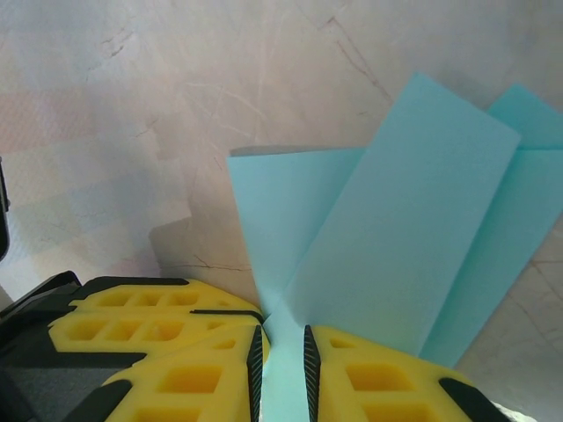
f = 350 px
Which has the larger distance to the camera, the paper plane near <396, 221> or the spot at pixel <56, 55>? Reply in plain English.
The more distant is the spot at pixel <56, 55>.

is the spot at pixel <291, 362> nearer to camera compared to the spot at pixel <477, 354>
Nope

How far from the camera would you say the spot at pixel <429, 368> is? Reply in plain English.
The spot at pixel <429, 368> sits about 0.065 meters away.

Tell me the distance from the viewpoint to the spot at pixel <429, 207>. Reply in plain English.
Roughly 0.069 meters.

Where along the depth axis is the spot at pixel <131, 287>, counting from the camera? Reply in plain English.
Close to 0.129 meters.

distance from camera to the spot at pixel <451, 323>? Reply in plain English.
It's roughly 0.077 meters from the lens.

